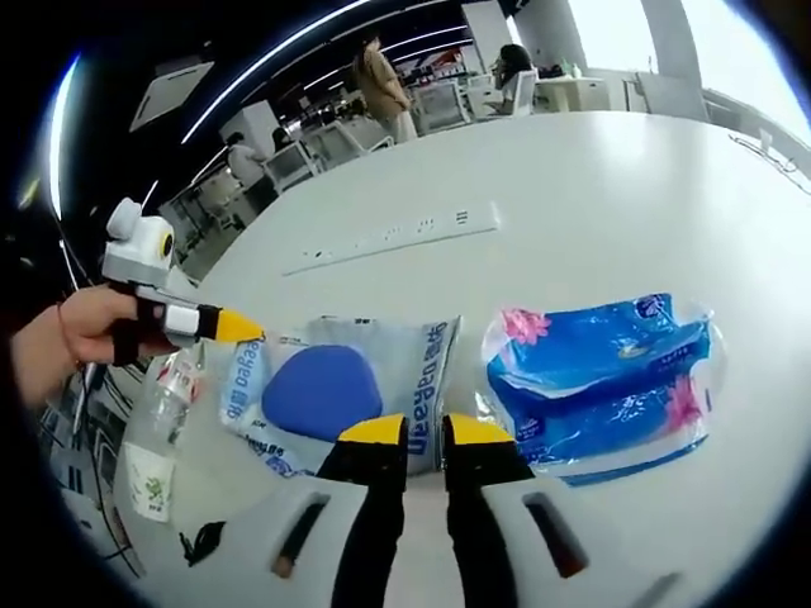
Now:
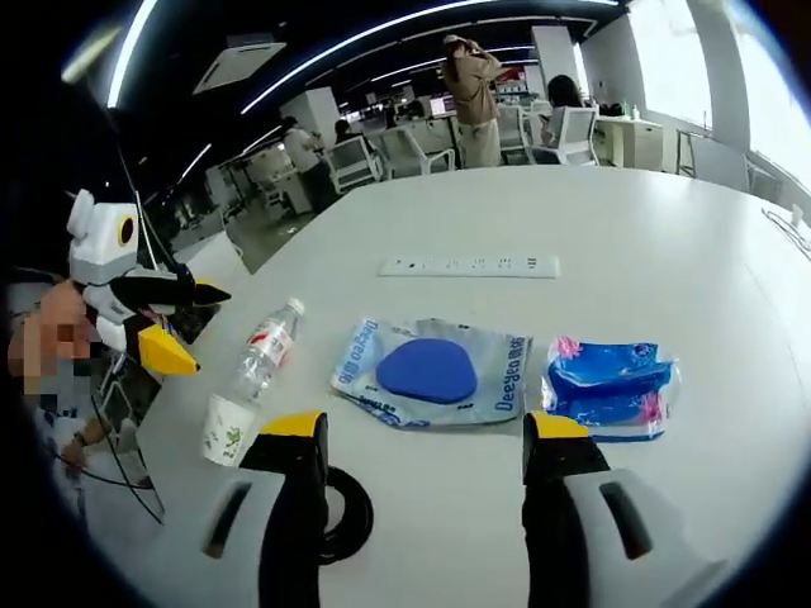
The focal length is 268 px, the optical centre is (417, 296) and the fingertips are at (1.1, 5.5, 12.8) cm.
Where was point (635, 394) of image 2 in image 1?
[655, 387]
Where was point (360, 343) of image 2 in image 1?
[245, 365]
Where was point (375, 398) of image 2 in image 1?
[261, 437]
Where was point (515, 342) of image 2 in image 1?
[434, 333]
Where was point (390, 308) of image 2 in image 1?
[290, 312]
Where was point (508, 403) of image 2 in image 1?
[420, 440]
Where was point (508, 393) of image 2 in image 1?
[420, 421]
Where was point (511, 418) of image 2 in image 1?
[425, 468]
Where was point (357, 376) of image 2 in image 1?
[246, 408]
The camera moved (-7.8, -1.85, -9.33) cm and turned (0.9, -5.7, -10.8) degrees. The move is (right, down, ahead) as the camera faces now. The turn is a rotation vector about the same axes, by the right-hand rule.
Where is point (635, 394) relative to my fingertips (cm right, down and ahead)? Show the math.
Same point in image 1: (655, 387)
Lens distortion: large, but it mostly cancels out here
Corrected for the turn = (655, 387) rotated by (-0.9, 5.7, 10.8) degrees = (684, 451)
Disparity in y = 451 − 394 = 57 px
Pixels from centre = 451 − 296 = 155 px
Depth = (focal length × move down − pixels from centre × move ahead) / disparity = (268 × (-1.85) − 155 × (-9.33)) / 57 = (-495.8 − (-1446.15)) / 57 = 950.35 / 57 = 16.7 cm
Right of the camera ≈ 19.5 cm
Down from the camera ≈ 8.8 cm
From the fingertips = (right, down, depth) − fingertips = (19.5, 8.8, 16.7) − (1.1, 5.5, 12.8) = (18.4, 3.3, 3.9) cm
Would the fingertips close on that exact spot? no
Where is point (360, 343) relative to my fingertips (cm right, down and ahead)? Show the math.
Same point in image 1: (245, 365)
Lens distortion: too large to triangulate
Estimated depth ≈ 31.3 cm
Right of the camera ≈ -6.8 cm
Down from the camera ≈ 5.7 cm
From the fingertips = (right, down, depth) − fingertips = (-6.8, 5.7, 31.3) − (1.1, 5.5, 12.8) = (-7.9, 0.2, 18.5) cm
Would the fingertips close on that exact spot? no
